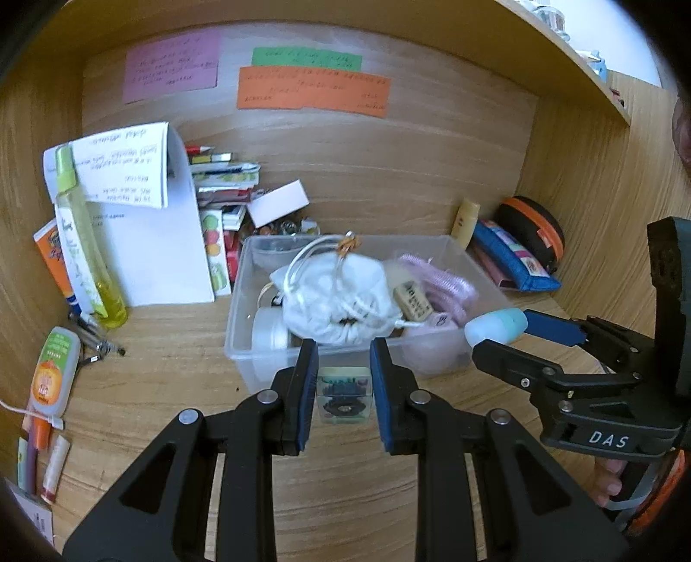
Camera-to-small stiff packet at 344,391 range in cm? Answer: 11.3
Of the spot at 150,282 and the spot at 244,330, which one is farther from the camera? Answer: spot at 150,282
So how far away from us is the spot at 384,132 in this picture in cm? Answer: 34.6
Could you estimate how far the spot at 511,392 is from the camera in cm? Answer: 23.3
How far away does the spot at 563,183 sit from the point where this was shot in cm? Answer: 33.3
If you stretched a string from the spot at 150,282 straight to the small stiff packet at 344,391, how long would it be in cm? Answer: 27.8
